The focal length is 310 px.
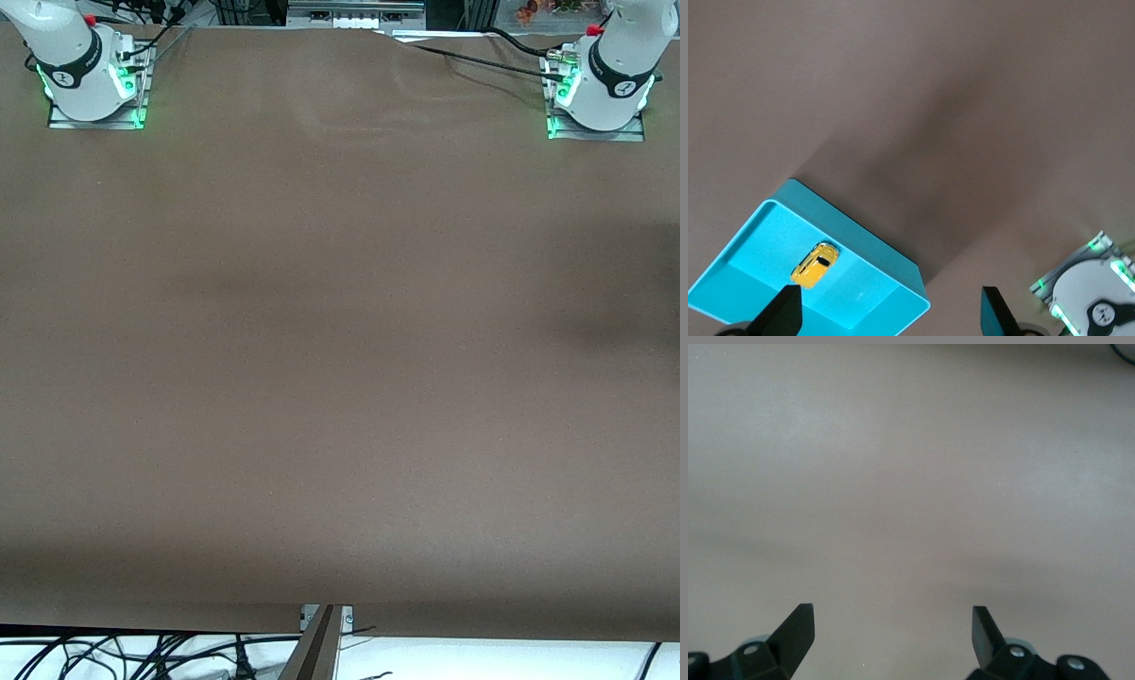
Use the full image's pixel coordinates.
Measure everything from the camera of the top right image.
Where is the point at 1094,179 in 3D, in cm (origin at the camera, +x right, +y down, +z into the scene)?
(34.3, 2.2, 56.5)

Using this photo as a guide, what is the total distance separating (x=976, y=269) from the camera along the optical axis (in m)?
0.62

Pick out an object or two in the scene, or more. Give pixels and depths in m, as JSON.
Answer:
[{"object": "bin", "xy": [887, 256], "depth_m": 0.529}, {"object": "whole car", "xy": [815, 264], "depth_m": 0.529}]

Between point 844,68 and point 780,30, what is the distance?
100mm

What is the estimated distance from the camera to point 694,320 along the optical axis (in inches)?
23.60

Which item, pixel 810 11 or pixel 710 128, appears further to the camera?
pixel 710 128

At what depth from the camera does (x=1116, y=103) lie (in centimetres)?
51.5

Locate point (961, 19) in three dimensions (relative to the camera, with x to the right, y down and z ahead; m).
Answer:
(0.073, -0.215, 0.445)

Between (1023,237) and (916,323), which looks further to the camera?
(916,323)

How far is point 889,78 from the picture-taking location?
46.6 cm

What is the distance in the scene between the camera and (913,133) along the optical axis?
50.0 centimetres

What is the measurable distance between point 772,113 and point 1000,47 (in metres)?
0.36

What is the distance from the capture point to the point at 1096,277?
1.938 feet

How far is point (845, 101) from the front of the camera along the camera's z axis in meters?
0.47

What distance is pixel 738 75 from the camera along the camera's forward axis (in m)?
0.45

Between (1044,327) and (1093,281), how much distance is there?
0.19m

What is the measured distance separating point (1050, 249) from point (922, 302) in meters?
0.29

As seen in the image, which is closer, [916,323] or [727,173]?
[727,173]
